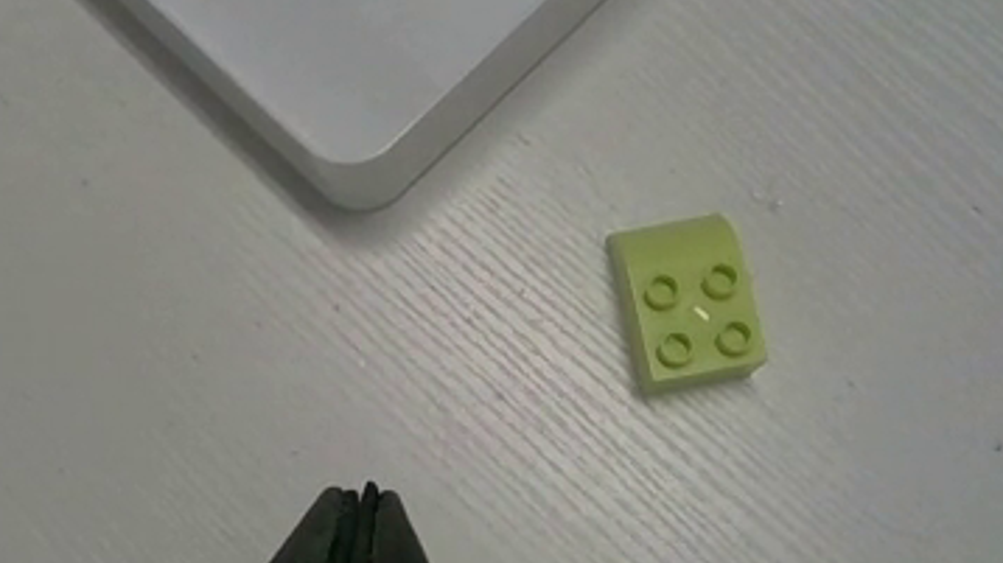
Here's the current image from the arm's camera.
<question>Is the lime four-stud brick near column 687, row 306 narrow enough for fingers limited to a 2.2in opening?</question>
<answer>yes</answer>
<question>Move the lime four-stud brick near column 687, row 306, not the camera: which way, horizontally, gets it centred in the image?</question>
<answer>left</answer>
